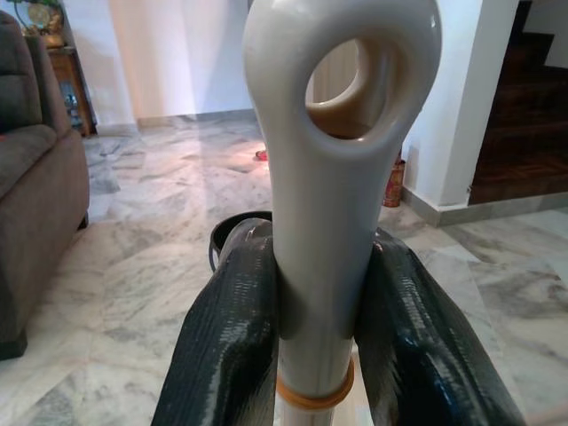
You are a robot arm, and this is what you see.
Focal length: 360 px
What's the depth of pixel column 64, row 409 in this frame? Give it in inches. That's 35.6 in.
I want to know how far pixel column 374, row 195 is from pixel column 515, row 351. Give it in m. ~1.191 m
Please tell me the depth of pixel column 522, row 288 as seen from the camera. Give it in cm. 123.6 cm, roughly.
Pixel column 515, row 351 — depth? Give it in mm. Roughly 1009 mm.
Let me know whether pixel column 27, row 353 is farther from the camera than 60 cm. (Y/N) Y
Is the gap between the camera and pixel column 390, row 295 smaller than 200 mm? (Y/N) Y
